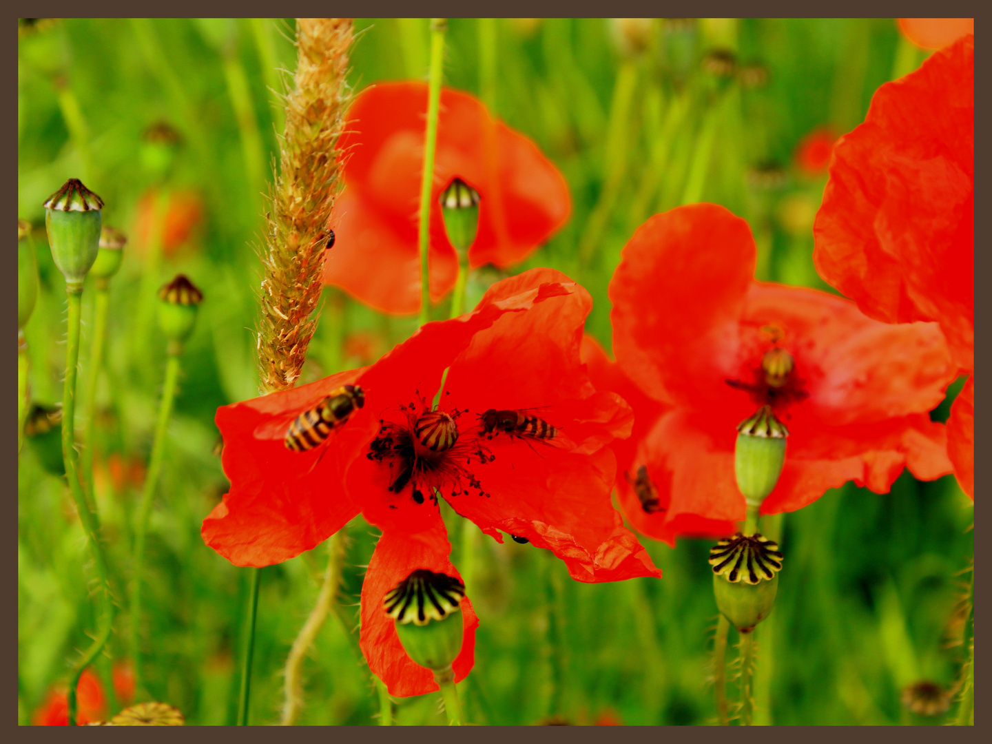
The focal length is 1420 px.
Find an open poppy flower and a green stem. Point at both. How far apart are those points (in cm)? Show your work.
Open poppy flower: pixel (913, 213), depth ≈ 22.0 cm
Green stem: pixel (83, 500), depth ≈ 23.2 cm
Gap in the image plane ≈ 14.0 cm
Depth gap = 23.2 − 22.0 = 1.2 cm
Straight-line distance = √(gap in the image plane² + depth gap²) = √(14.0² + 1.2²) = 14.1 cm
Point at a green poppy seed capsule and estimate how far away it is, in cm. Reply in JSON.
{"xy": [74, 230], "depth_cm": 22.6}
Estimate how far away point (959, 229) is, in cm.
22.6
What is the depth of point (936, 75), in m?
0.22
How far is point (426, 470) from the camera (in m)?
0.24
